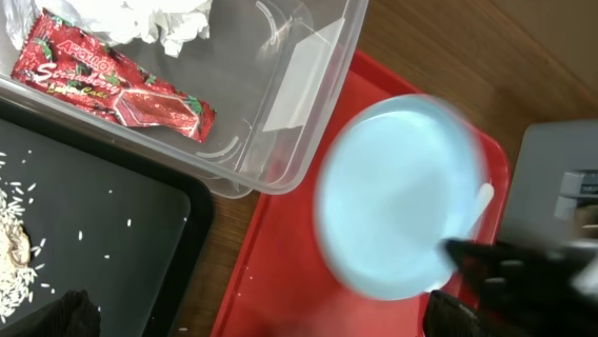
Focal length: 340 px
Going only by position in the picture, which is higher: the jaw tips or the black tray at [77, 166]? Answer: the black tray at [77, 166]
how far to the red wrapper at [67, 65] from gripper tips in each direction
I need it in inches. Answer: 5.3 inches left, then 1.8 inches up, then 6.9 inches forward
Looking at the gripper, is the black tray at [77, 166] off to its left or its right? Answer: left
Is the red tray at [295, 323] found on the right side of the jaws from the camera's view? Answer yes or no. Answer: yes
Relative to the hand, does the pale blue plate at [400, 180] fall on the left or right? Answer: right
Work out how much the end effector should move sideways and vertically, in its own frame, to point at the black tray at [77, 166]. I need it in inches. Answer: 5.2 inches left, then 0.9 inches down
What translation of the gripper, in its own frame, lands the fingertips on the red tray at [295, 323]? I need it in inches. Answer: 1.2 inches right, then 7.1 inches down, then 6.2 inches forward
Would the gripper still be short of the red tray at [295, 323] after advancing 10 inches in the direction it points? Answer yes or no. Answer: no
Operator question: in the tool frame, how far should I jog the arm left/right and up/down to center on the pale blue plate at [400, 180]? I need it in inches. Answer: 5.5 inches right, then 2.8 inches down
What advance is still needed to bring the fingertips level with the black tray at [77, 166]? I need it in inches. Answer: 6.2 inches
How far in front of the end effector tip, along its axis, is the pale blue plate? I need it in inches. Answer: 9.4 inches
